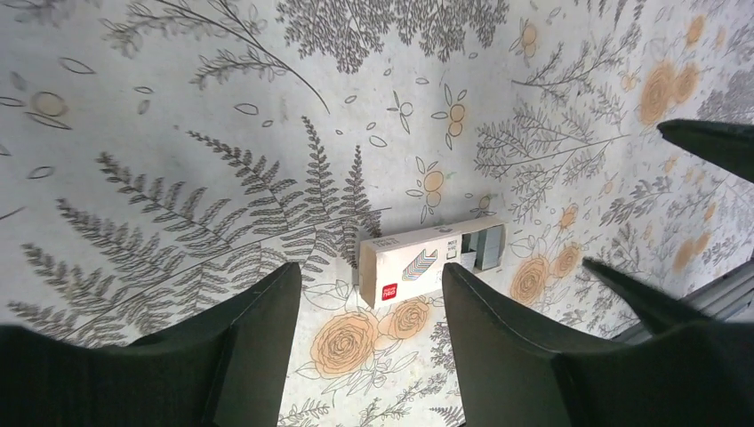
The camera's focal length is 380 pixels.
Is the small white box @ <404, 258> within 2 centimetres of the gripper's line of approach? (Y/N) N
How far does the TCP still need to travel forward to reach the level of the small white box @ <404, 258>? 0.022 metres
